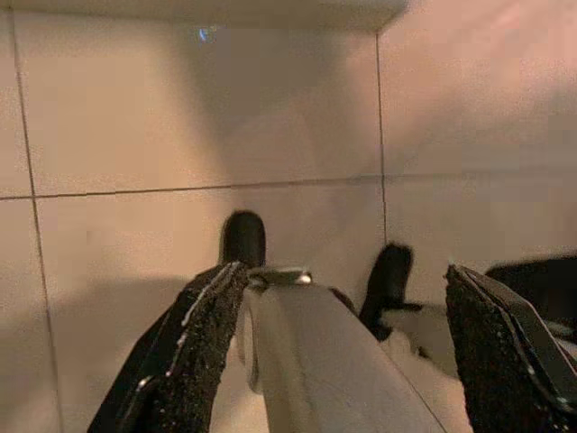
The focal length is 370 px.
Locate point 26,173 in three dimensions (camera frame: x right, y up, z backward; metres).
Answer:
(-0.380, 0.059, -0.513)

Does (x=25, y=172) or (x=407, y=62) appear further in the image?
(x=407, y=62)

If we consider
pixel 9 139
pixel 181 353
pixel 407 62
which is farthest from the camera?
pixel 407 62

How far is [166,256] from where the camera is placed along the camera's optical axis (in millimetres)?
562

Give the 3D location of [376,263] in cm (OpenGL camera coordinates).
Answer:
(14.8, -8.8, -66.3)

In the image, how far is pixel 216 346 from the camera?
9.2 cm

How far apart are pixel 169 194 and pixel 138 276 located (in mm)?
133

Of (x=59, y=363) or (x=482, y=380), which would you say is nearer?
(x=482, y=380)

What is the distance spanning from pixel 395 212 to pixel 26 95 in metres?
0.61

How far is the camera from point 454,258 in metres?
0.71

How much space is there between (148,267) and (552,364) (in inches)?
21.96

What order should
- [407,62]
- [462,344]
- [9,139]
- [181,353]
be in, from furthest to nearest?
[407,62] → [9,139] → [462,344] → [181,353]

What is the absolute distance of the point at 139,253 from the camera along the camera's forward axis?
55.2 cm

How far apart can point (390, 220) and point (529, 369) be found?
24.25 inches

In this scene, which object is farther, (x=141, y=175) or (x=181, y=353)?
(x=141, y=175)

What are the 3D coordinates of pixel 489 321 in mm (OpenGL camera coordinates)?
(45, -25, -84)

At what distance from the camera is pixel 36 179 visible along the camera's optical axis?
51.7 centimetres

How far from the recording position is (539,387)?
68 millimetres

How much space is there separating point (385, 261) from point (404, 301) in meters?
0.08

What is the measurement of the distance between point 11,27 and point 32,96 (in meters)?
0.10

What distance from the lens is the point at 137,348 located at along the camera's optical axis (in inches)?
2.93

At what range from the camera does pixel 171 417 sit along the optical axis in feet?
0.23

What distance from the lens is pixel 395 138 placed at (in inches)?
26.87
